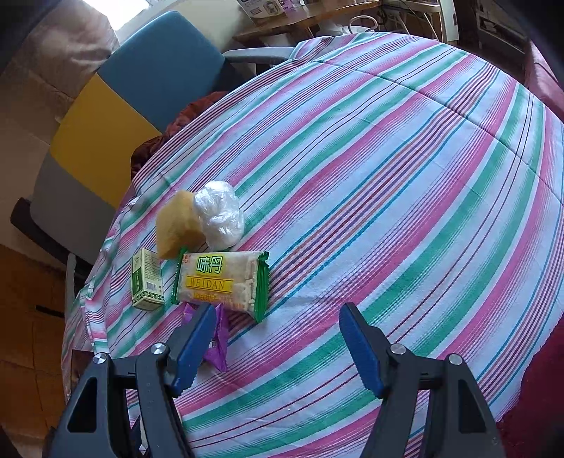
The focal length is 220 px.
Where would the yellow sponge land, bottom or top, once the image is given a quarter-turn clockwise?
top
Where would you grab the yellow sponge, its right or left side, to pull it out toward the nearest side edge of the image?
left
